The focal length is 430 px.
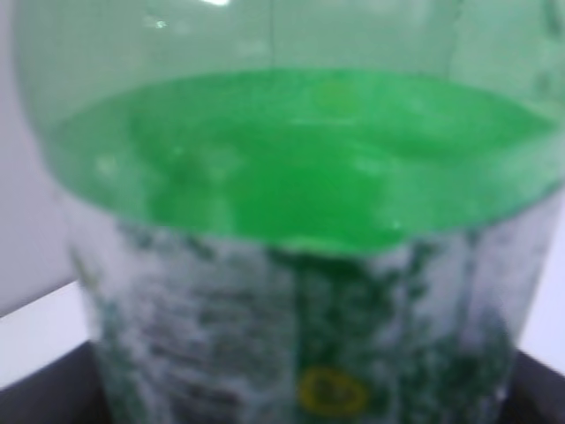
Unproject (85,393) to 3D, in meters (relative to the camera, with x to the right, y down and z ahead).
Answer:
(-0.032, 0.031, 0.071)

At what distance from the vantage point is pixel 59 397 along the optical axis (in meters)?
0.068

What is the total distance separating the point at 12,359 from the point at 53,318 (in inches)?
1.02

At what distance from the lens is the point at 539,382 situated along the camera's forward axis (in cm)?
7.3

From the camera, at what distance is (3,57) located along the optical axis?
230mm

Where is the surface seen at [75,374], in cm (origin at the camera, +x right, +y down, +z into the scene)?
(-3.6, 3.0, 7.5)

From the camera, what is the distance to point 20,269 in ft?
0.812

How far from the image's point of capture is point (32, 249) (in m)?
0.258

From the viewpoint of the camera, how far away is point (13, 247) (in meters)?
0.252

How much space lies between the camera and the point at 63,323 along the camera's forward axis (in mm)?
208

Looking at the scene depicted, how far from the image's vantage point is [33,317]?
8.21 inches

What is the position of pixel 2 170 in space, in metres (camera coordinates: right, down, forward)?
(-0.166, -0.017, 0.257)

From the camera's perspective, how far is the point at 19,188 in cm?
26.3
